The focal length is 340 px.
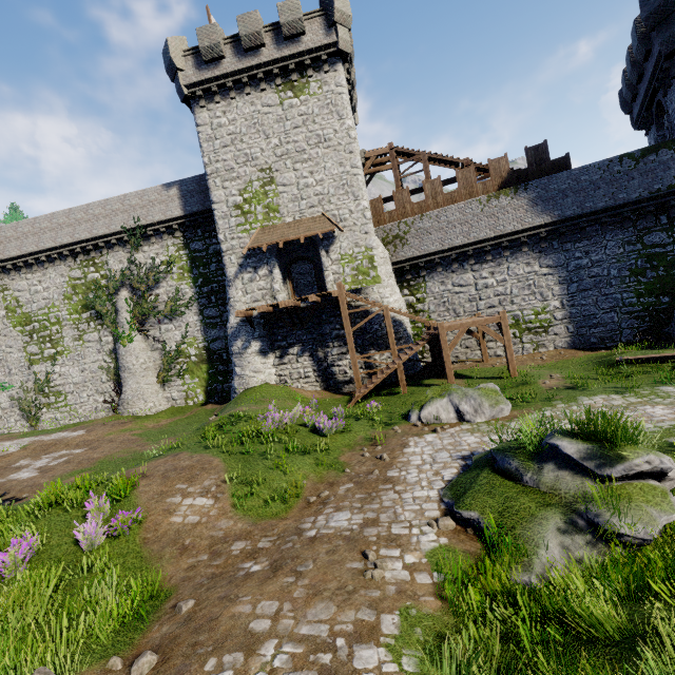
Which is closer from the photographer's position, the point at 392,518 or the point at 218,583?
the point at 218,583

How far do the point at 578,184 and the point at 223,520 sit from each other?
2318cm

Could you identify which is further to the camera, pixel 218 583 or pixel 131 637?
pixel 218 583

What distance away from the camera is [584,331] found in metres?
19.7

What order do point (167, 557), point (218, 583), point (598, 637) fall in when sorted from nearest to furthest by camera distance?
point (598, 637) → point (218, 583) → point (167, 557)

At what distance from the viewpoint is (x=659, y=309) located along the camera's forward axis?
18359mm

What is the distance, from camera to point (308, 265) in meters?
29.2

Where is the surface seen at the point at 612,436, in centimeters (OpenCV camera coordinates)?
(504, 181, 620)

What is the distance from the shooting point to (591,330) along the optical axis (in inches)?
770

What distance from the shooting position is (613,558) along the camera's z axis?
4.51 metres

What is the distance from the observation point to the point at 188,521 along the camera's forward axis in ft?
26.2

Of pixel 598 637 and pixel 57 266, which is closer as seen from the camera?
pixel 598 637

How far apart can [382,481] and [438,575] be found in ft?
12.7

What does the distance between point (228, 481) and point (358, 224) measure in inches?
645

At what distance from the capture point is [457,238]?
69.4 ft

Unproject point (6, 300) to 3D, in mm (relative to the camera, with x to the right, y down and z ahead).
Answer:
(-26191, -2966, 26734)

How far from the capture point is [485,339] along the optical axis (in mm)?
21562

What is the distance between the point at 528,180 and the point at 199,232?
72.5 feet

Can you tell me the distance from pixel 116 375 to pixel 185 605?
83.6ft

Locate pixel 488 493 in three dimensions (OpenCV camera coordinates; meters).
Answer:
(3.03, 3.11, 6.75)

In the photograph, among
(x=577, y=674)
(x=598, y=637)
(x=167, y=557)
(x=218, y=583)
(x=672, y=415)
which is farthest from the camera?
(x=672, y=415)

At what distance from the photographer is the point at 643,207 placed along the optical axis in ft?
58.7

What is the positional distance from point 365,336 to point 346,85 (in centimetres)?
1545
